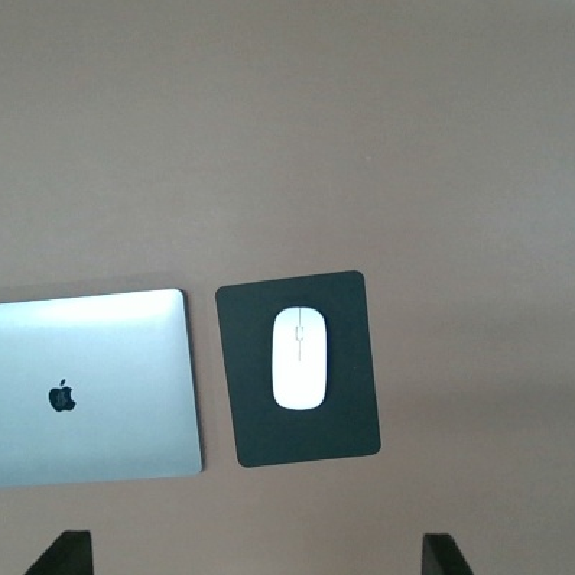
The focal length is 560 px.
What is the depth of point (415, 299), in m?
0.62
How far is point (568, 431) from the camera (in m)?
0.63
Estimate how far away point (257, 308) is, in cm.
62.1
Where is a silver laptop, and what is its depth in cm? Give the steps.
Location: (64, 390)
Endpoints: (51, 300), (67, 482)
Size in pixels = sqrt((67 - 51)^2 + (482 - 300)^2) = 183 px
Physical size: about 21.1 cm
Depth = focal length * physical size / size in pixels = 560 * 21.1 / 183 = 64.6 cm
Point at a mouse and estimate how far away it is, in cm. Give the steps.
Location: (298, 333)
Endpoints: (299, 307), (299, 409)
Size in pixels = 409 - 307 = 102 px
Physical size: about 11.3 cm
Depth = focal length * physical size / size in pixels = 560 * 11.3 / 102 = 62.0 cm
